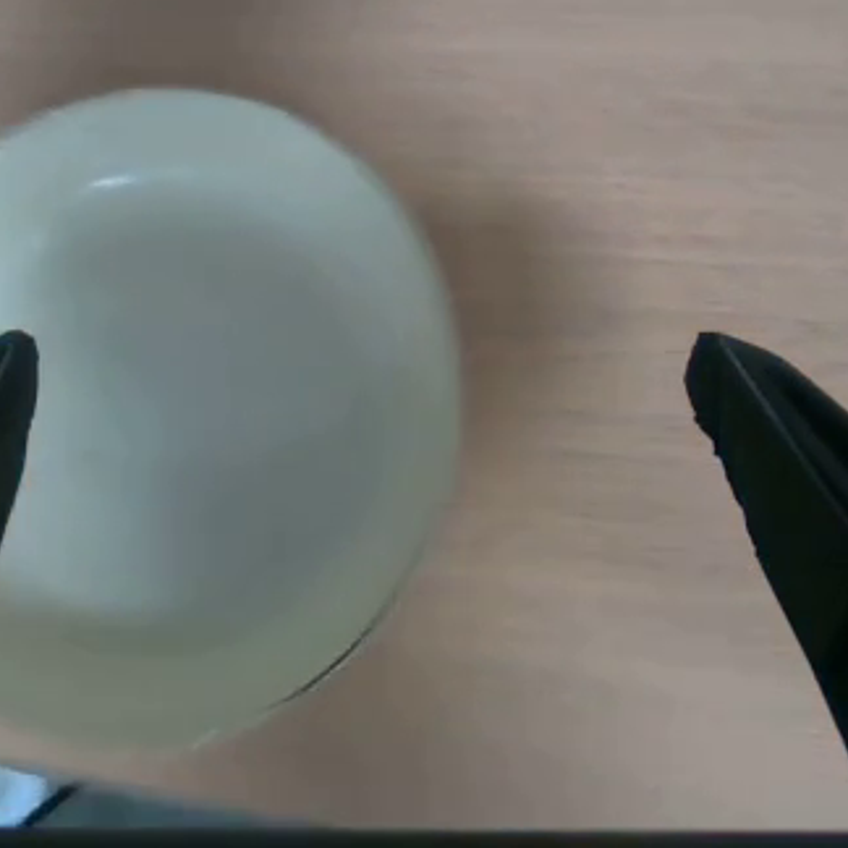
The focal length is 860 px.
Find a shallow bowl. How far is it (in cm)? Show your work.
Pixel: (158, 404)
Edge pixels: (16, 126), (304, 690)
Apparent size = √((304 - 16)² + (690 - 126)²) = 633 px
True size ≈ 15.1 cm
Distance = focal length · true size / apparent size = 860 · 15.1 / 633 = 20.5 cm
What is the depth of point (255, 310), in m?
0.215
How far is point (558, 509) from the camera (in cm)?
20.2
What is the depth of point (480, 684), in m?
0.201
